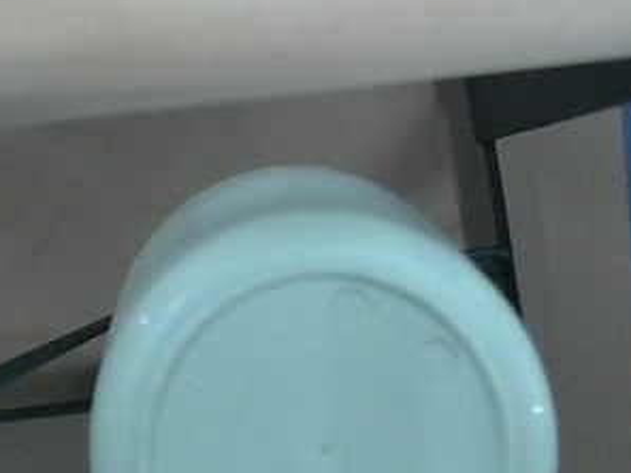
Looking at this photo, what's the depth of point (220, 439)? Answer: Roughly 4.7 in
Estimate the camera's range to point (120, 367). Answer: Roughly 4.8 in
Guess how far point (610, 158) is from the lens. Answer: Roughly 10.8 in
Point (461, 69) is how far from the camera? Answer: Roughly 4.0 in
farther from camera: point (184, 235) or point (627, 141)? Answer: Point (627, 141)
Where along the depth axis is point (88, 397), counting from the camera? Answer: Roughly 10.9 in
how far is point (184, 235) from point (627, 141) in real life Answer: Roughly 6.9 in
